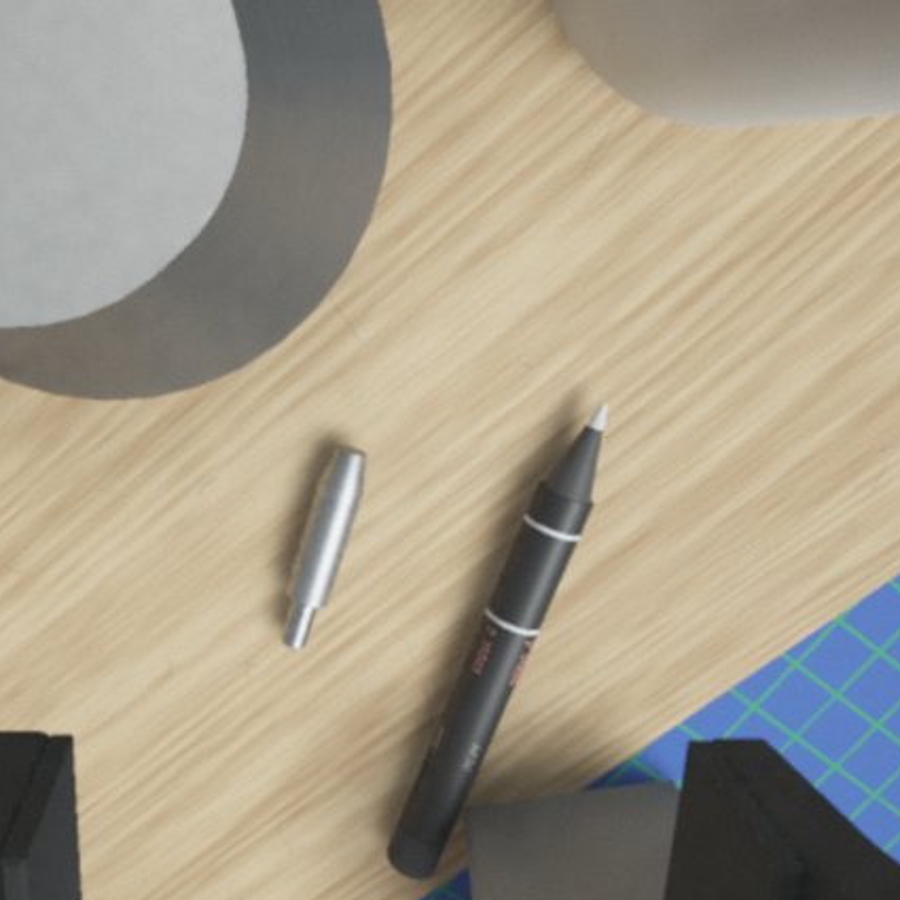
[request] Check whether the end effector's approach axis comes within 0.023 metres of the marker. Write 1 for yes and 0 for no.
[reply] 0
[request] Compute the distance from the fingertips to the bottle. (Unit: metres)
[reply] roughly 0.075 metres
[request] For the gripper to line up with pixel [738, 85], what vertical move in the gripper's frame is needed? (Unit: metres)
[reply] Shift 0.078 metres up to line up.
[request] What's the left-right separation from the fingertips to pixel [738, 85]? (Unit: metres)
[reply] Estimate: 0.052 metres to the right.
